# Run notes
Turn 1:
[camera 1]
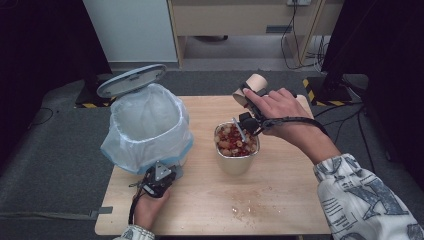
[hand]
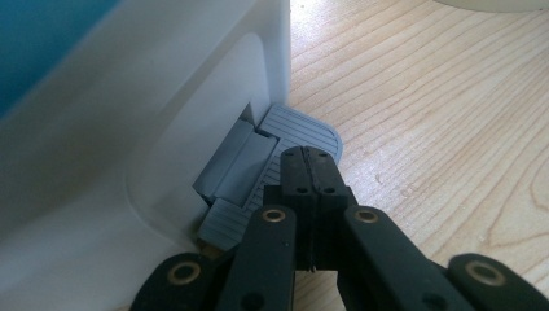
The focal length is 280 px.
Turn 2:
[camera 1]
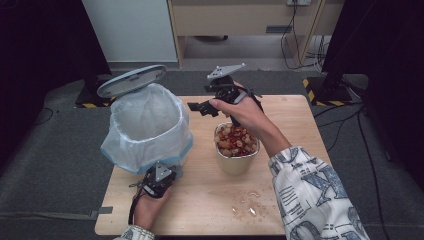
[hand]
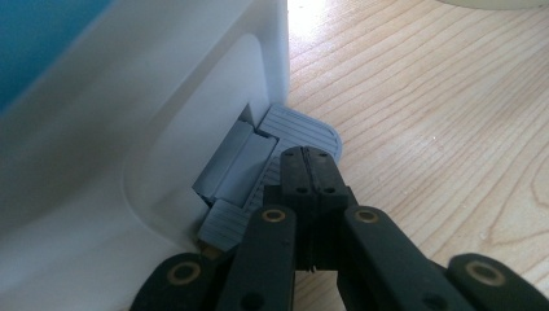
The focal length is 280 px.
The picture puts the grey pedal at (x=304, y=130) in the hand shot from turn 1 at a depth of 12.9 centimetres.
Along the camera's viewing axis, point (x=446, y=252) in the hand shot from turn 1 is 11.1 centimetres out.
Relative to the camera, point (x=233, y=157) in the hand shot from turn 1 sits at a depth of 12.2 centimetres.
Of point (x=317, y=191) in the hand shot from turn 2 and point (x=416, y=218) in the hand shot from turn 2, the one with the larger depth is point (x=416, y=218) in the hand shot from turn 2.
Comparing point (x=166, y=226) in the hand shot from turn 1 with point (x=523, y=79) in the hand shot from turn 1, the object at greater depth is point (x=523, y=79) in the hand shot from turn 1.
